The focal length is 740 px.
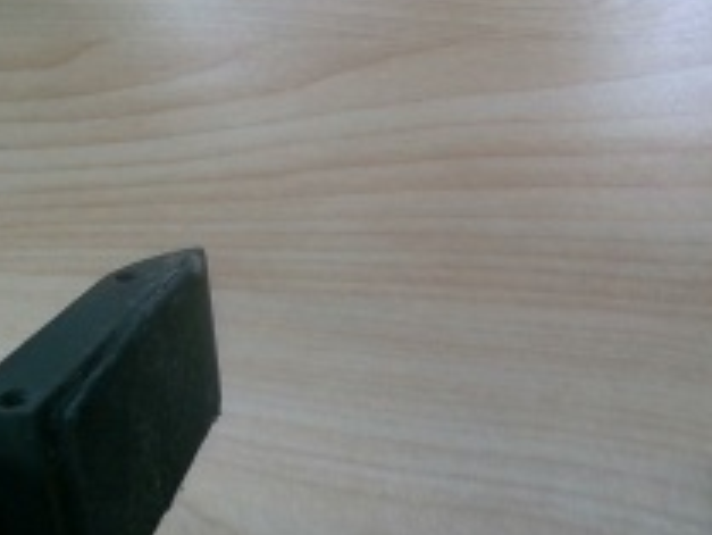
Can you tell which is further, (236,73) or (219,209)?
(236,73)

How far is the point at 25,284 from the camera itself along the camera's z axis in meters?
0.177

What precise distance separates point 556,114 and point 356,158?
4.9 centimetres

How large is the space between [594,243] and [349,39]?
0.325ft

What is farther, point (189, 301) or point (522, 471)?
point (522, 471)

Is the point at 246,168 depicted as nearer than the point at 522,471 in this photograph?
No

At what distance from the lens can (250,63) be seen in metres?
0.211

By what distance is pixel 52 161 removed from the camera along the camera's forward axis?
0.203m

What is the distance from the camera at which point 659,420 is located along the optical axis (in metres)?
0.121

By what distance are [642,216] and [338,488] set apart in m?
0.081

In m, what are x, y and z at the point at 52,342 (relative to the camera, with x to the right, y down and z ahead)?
(-0.029, 0.007, 0.078)

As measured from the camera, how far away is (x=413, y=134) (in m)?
0.178

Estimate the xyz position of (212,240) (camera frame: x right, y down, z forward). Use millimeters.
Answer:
(-31, -6, 173)

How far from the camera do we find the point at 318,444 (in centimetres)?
13.5

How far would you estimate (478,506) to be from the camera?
4.74 inches

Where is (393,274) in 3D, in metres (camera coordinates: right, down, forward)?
(0.008, 0.001, 0.154)

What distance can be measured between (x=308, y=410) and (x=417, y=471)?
0.025 meters

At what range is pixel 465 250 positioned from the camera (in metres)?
0.154

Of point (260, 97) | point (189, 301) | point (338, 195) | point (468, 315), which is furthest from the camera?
point (260, 97)

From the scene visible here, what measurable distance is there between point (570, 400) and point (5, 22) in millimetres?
220

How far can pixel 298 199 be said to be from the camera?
6.85 inches

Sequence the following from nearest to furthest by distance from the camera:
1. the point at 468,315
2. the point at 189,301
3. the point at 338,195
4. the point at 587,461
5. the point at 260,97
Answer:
the point at 189,301
the point at 587,461
the point at 468,315
the point at 338,195
the point at 260,97
